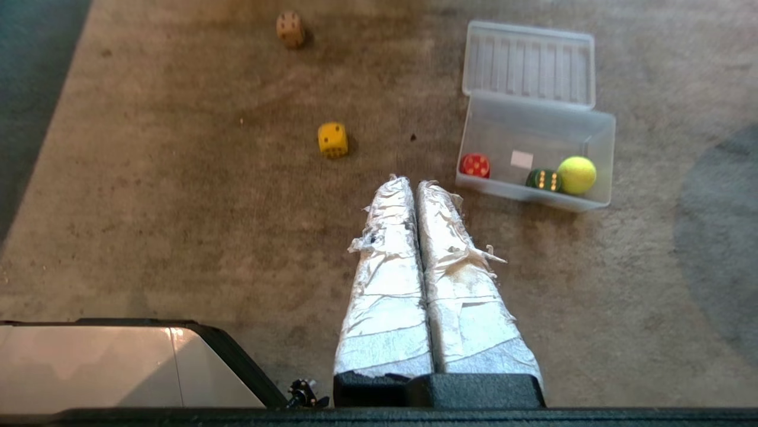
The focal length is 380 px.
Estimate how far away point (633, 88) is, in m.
0.785
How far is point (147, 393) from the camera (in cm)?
40.8
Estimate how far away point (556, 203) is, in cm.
68.3
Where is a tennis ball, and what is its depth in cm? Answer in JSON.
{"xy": [577, 172], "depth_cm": 67.0}
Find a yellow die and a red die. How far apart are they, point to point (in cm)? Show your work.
Yellow die: pixel (333, 135), depth: about 70.5 cm
Red die: pixel (475, 162), depth: about 67.7 cm
Offset across the image: about 26.0 cm
Depth offset = 70.5 - 67.7 = 2.8 cm
Straight-line distance = sqrt(offset across the image^2 + depth offset^2) = sqrt(26.0^2 + 2.8^2) = 26.2 cm
